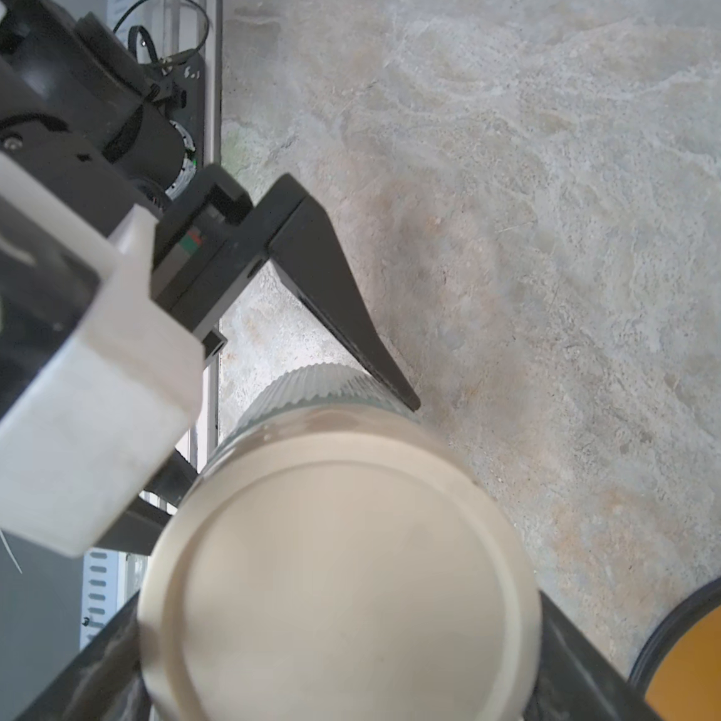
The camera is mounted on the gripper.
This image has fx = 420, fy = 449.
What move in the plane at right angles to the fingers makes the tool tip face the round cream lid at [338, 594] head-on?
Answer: Left by 0.0 cm; up by 1.6 cm.
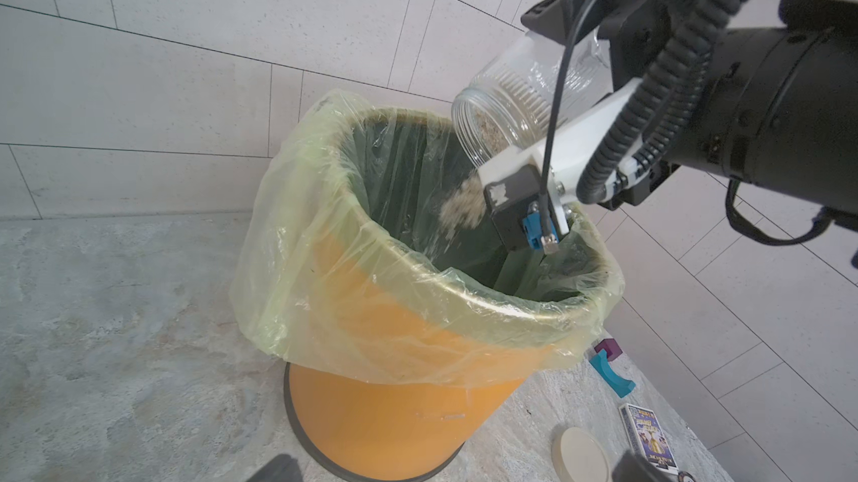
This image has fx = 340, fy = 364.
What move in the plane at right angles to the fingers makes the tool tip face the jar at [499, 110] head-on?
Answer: Right by 2.4 cm; up by 7.7 cm.
